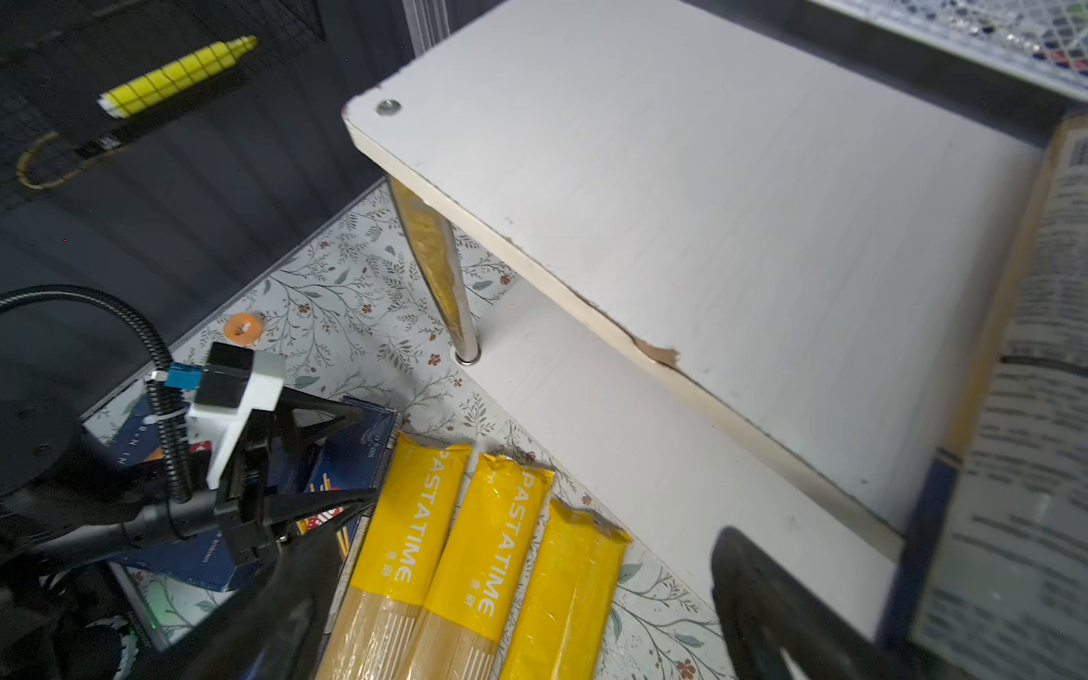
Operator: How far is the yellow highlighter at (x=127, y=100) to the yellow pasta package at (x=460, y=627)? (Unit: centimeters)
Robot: 49.6 centimeters
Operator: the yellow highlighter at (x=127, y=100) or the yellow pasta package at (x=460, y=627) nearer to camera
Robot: The yellow highlighter
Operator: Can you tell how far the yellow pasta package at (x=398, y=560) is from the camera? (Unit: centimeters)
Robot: 38.8 centimeters
